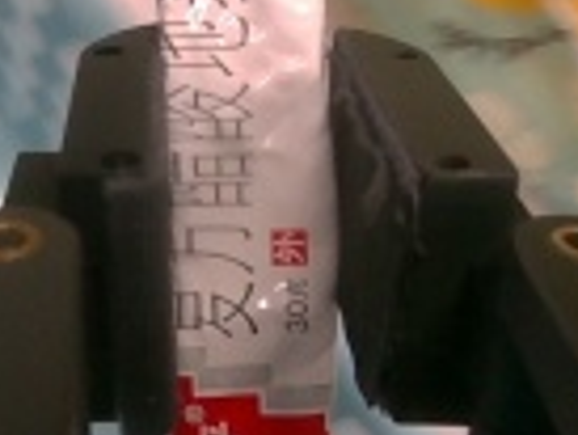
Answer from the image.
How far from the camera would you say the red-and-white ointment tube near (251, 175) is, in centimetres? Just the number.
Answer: 8.5
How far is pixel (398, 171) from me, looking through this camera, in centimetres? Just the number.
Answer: 7.6
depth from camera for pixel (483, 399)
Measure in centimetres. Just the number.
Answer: 8.2
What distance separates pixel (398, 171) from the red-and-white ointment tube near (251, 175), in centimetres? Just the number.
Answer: 1.5
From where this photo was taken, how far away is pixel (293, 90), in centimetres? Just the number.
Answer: 8.6
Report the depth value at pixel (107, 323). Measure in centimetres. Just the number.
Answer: 7.7
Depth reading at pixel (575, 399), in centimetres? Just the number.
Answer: 6.3
